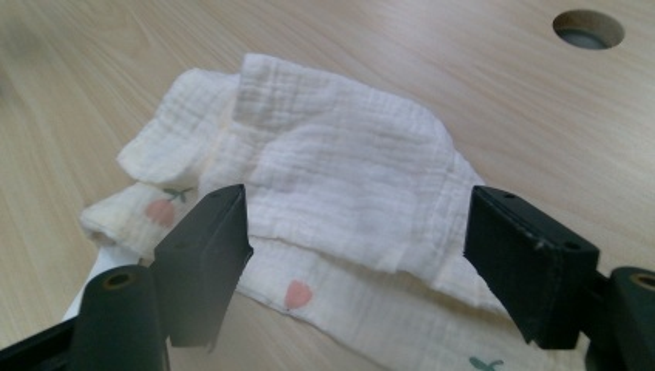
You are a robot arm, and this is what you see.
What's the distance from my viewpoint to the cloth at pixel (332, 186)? It's about 20.0 centimetres away.
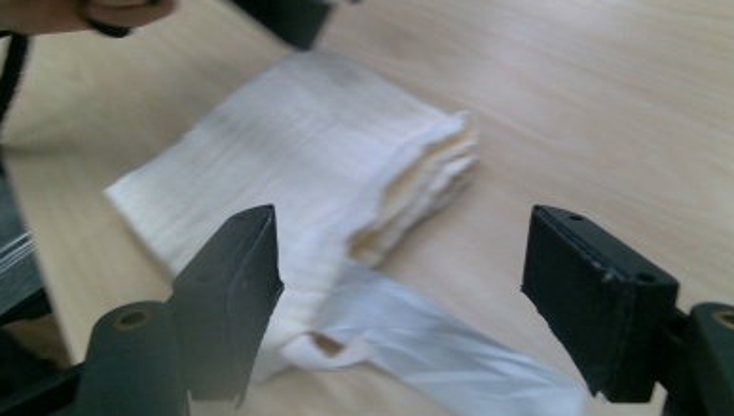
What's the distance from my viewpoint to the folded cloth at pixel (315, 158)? It's about 22.6 centimetres away.
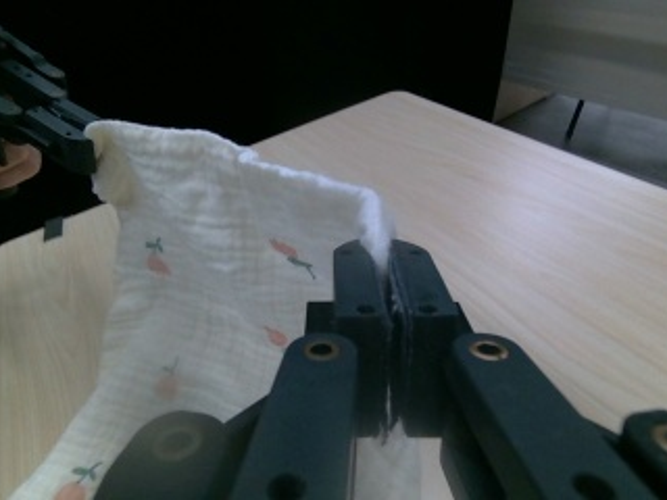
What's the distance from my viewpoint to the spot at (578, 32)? It's about 136.4 centimetres away.
